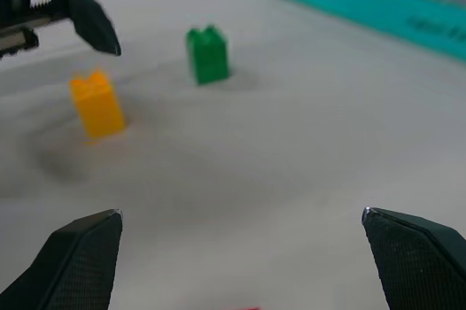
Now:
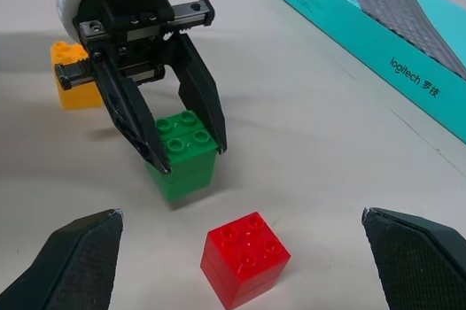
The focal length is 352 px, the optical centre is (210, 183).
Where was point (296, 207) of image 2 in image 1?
[344, 181]
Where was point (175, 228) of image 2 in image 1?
[222, 224]
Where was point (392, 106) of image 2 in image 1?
[423, 64]
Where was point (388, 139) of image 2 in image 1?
[427, 95]
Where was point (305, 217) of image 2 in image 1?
[357, 188]
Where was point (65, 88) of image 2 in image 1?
moved
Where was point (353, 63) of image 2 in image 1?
[369, 33]
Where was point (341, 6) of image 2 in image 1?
out of view
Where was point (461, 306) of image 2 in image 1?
on the gripper
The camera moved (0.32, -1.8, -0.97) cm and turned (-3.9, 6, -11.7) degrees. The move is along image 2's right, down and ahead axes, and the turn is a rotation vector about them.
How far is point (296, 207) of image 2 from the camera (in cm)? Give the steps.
In image 1: (344, 181)
Lens distortion: small
With the camera's turn undone = (344, 181) rotated by (3.9, -6, 11.7) degrees = (304, 180)
Parallax in y = 180 - 207 = -27 px
Pixels from centre = 180 - 183 = -3 px
Depth = (focal length * move down - pixels from centre * move ahead) / parallax = (352 * (-1.8) - (-3) * (-0.97)) / (-27) = (-633.6 - 2.91) / (-27) = -636.51 / (-27) = 23.6 cm
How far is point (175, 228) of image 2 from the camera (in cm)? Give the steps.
In image 1: (222, 224)
Lens distortion: small
With the camera's turn undone = (222, 224) rotated by (3.9, -6, 11.7) degrees = (179, 198)
Parallax in y = 198 - 228 = -30 px
Pixels from centre = 198 - 183 = 15 px
Depth = (focal length * move down - pixels from centre * move ahead) / parallax = (352 * (-1.8) - 15 * (-0.97)) / (-30) = (-633.6 - (-14.55)) / (-30) = -619.05 / (-30) = 20.6 cm
